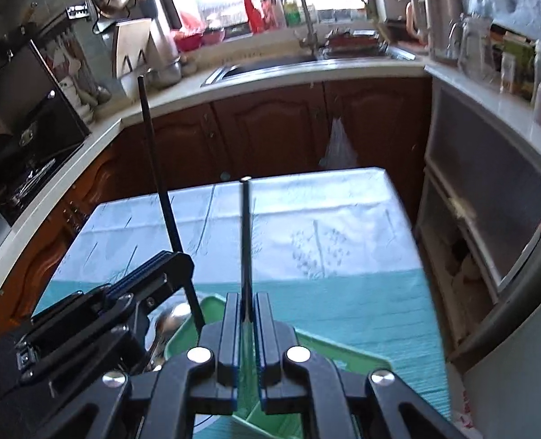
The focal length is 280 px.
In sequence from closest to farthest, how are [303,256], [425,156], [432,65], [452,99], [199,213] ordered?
[303,256] < [199,213] < [452,99] < [432,65] < [425,156]

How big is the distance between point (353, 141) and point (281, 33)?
70.5 centimetres

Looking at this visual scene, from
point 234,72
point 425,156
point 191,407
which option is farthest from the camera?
point 234,72

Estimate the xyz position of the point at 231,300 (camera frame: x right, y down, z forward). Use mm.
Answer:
(-16, 33, 108)

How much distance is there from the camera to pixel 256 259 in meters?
0.392

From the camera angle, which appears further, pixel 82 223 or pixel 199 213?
pixel 82 223

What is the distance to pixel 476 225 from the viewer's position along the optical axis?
58.7 cm

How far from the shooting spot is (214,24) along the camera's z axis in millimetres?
1194

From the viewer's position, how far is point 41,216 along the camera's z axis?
503 mm

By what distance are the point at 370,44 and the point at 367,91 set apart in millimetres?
274

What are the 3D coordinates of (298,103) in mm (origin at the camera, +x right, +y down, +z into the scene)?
(94, -374, 830)

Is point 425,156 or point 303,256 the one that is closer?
point 303,256

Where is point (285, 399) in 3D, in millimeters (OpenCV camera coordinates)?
(5, 49, 63)

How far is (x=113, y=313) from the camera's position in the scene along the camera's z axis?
0.297ft

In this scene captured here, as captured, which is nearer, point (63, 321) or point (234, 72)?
point (63, 321)

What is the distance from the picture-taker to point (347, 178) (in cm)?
49.3

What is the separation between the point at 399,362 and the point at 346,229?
0.689ft

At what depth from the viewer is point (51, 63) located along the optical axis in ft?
2.519

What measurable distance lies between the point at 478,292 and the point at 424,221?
0.423 m

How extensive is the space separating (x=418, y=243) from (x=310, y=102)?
77.7 centimetres

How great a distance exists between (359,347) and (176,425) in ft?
0.883

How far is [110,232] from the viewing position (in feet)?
1.676

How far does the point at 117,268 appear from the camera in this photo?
426 mm
